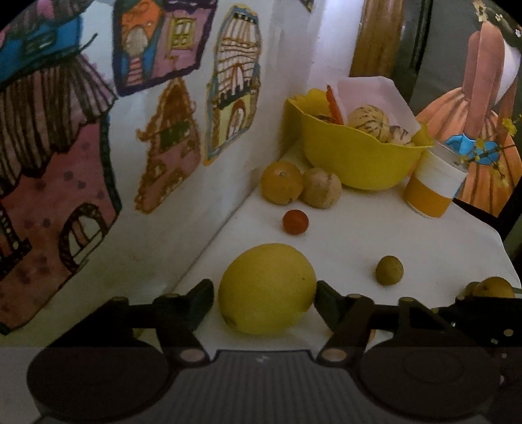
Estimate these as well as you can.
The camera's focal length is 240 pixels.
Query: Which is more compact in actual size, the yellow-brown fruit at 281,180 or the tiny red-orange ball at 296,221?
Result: The tiny red-orange ball.
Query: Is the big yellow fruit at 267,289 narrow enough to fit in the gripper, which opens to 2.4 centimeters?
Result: Nope.
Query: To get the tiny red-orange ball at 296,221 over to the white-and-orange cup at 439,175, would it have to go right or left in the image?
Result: Right.
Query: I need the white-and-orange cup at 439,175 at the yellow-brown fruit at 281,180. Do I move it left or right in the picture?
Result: Left.
